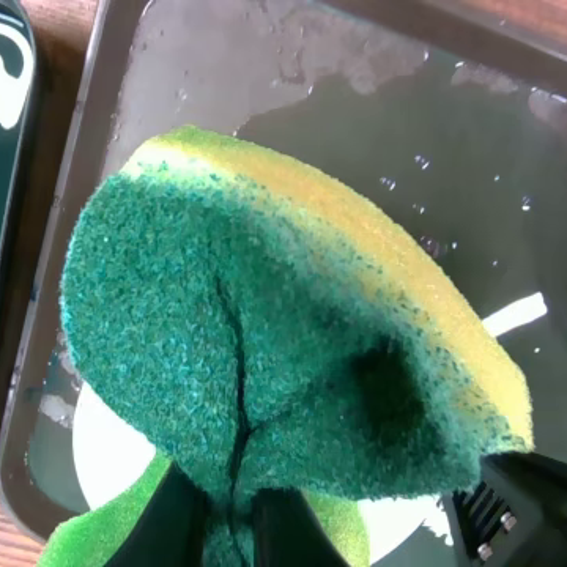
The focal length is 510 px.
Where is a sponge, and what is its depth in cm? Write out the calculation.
Pixel: (282, 344)
Opposite edges: (127, 164), (406, 495)
Size in the image = √((406 − 127)² + (495 − 164)²) = 433 px
Actual size ≈ 6.0 cm
Depth = focal length × actual size ÷ size in the image = 510 × 6.0 ÷ 433 = 7.1 cm
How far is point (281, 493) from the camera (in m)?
0.07
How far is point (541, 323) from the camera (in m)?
0.25
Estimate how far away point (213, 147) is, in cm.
7.4
